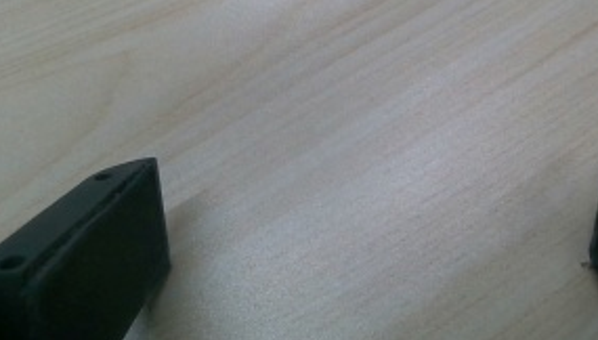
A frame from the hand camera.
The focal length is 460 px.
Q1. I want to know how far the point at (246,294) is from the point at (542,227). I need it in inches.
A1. About 2.7 inches

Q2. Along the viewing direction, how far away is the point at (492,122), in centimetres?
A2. About 11.2 centimetres

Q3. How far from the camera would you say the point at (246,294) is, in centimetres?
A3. About 10.0 centimetres

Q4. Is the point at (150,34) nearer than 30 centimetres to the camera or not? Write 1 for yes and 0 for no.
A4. 1

